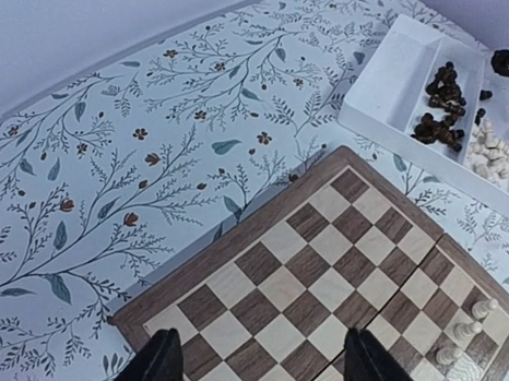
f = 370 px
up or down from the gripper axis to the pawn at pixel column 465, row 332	down
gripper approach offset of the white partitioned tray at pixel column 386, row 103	39.5 cm
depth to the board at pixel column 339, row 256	32.0 cm
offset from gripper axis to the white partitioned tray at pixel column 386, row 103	right: 16.2 cm and down: 4.9 cm
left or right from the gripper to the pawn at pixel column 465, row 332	right
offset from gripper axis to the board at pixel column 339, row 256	right: 6.7 cm and down: 12.9 cm
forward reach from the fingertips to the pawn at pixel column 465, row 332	11.6 cm
